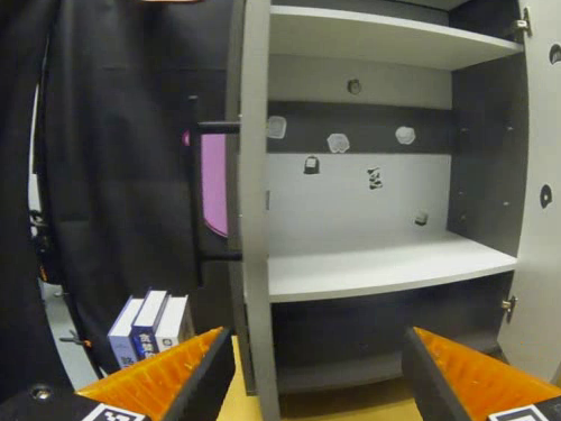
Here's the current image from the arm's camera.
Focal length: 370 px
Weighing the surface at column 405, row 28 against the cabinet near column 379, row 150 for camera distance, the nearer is the surface at column 405, row 28.
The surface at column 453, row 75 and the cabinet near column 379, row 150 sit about 0.28 m from each other.
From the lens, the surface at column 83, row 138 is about 0.70 m away.
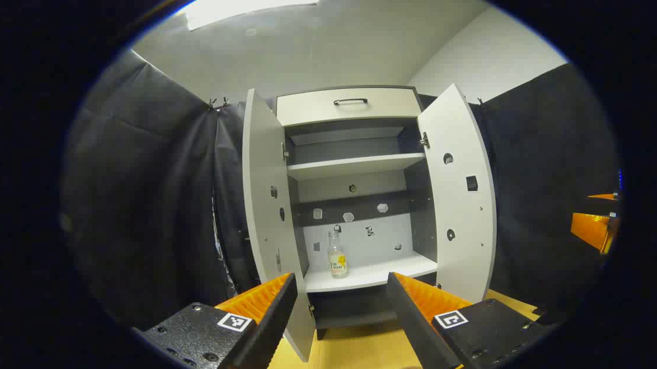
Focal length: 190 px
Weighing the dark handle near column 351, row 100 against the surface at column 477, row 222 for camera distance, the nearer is the surface at column 477, row 222.
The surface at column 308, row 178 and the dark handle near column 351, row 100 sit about 0.40 m from each other.
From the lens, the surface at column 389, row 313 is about 0.50 m away.
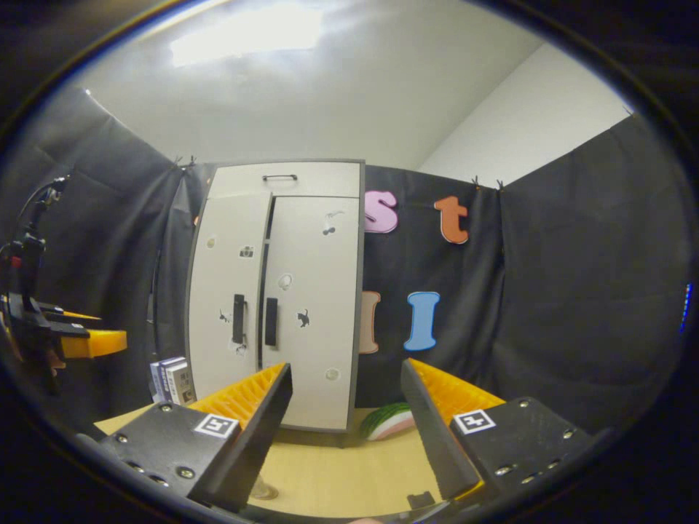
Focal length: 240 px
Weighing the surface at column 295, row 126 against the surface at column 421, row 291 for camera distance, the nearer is the surface at column 421, row 291.
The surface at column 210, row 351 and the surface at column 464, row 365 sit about 1.10 m from each other.
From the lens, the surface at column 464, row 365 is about 0.95 m away.
